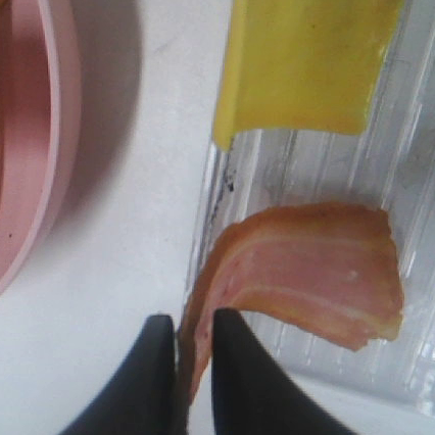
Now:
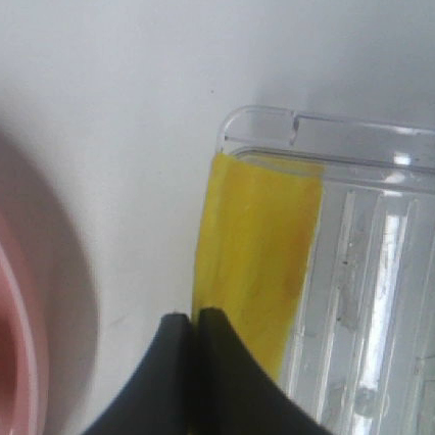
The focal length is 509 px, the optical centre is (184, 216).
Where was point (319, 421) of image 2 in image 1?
[400, 173]
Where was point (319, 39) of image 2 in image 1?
out of view
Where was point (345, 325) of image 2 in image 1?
out of view
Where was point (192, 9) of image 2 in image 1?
out of view
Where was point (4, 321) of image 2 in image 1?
[37, 35]
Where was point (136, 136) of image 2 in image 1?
out of view
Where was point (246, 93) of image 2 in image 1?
out of view
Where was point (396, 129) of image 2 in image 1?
out of view
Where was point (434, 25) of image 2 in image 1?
out of view
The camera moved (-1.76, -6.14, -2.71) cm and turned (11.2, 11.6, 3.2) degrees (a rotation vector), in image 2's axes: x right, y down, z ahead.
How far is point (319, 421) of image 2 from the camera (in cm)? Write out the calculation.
Match in image 1: (400, 173)
Lens distortion: small
Without the rotation = (400, 173) rotated by (-11.2, -11.6, -3.2) degrees = (287, 264)
Parallax in y = 264 − 421 = -157 px
Pixels from centre = 264 − 216 = 48 px
Depth = (focal length × move down − pixels from centre × move ahead) ÷ parallax = (509 × (-6.14) − 48 × (-2.71)) ÷ (-157) = (-3125.26 − (-130.08)) ÷ (-157) = -2995.18 ÷ (-157) = 19.1 cm
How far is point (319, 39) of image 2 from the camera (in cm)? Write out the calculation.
Match in image 1: out of view, so can't triangulate
Depth ≈ 18.0 cm
